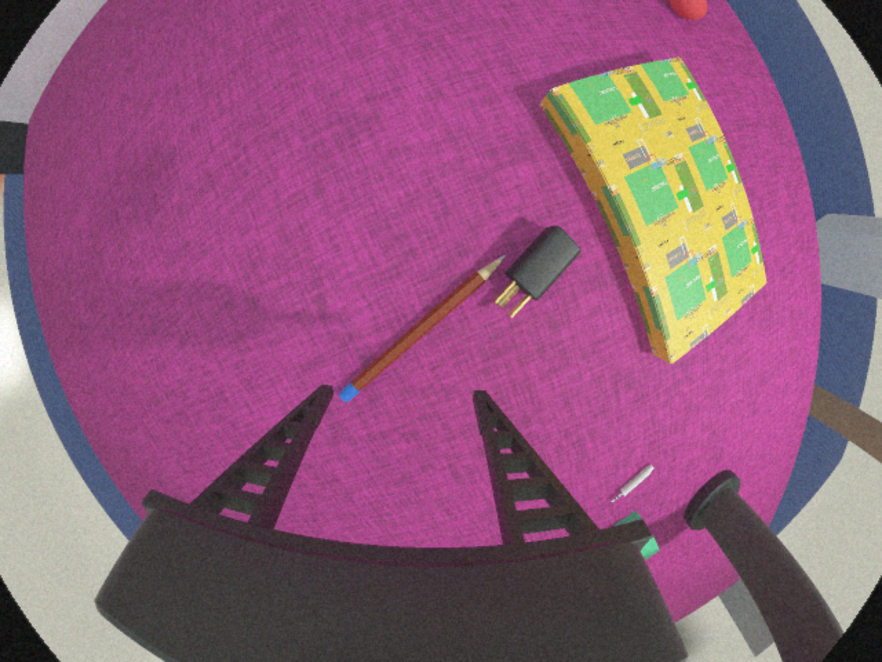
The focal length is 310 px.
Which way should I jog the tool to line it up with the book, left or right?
Right.
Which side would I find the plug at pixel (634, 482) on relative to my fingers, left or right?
Right.
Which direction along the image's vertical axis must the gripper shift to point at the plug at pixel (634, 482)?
Down.
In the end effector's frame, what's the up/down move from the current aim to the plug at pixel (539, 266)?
Up by 4.1 centimeters.
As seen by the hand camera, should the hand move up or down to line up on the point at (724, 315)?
Up.
